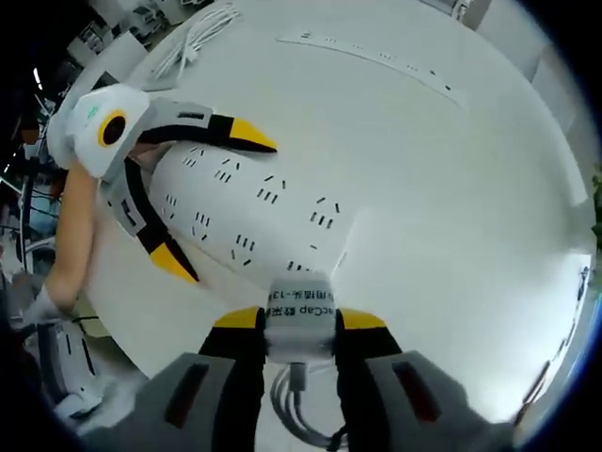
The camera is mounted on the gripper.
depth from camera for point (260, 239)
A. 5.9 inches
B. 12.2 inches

A

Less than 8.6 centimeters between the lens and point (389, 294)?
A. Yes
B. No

B

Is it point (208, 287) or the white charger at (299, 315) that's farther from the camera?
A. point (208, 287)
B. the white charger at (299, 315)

A

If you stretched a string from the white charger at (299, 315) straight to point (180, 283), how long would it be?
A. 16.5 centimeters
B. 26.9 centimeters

A

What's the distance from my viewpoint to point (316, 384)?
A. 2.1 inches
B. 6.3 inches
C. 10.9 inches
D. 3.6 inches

B

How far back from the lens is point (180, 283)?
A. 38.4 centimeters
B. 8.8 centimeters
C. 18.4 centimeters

C

